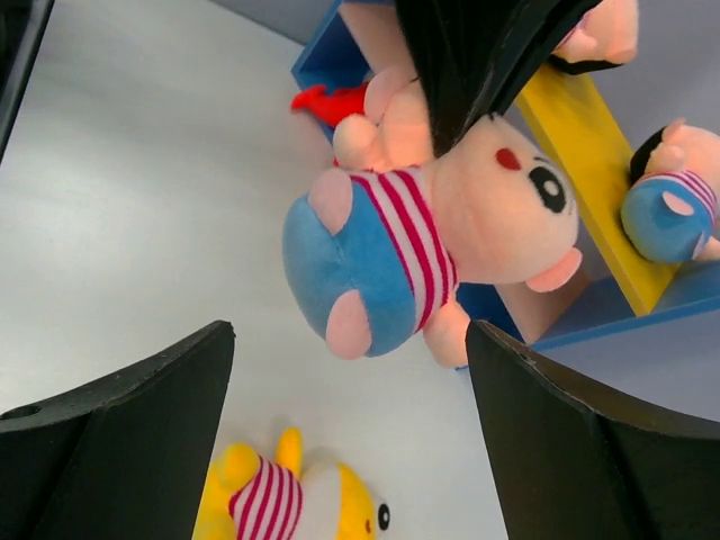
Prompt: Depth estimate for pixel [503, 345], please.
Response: 0.120 meters.

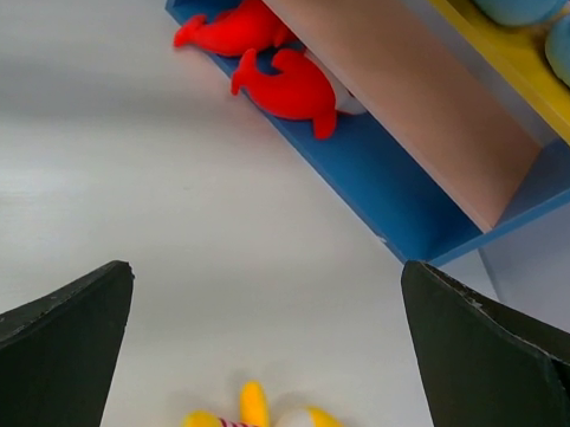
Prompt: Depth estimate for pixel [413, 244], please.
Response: 0.628 meters.

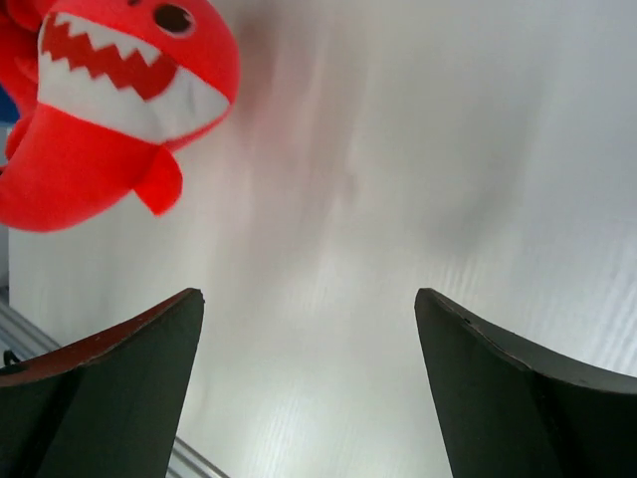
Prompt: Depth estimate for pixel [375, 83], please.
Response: 0.270 meters.

